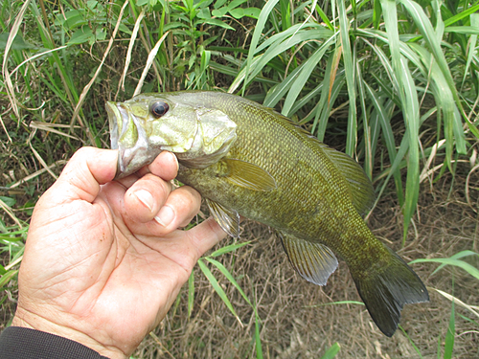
how wide the fish is?
1) 81 mm
2) 226 mm
3) 135 mm
1
Let me know the length of the fish.
1) 509 mm
2) 235 mm
3) 1102 mm
4) 109 mm
2
Estimate the distance from the camera to the fish.
1) 249 mm
2) 129 mm
3) 481 mm
1
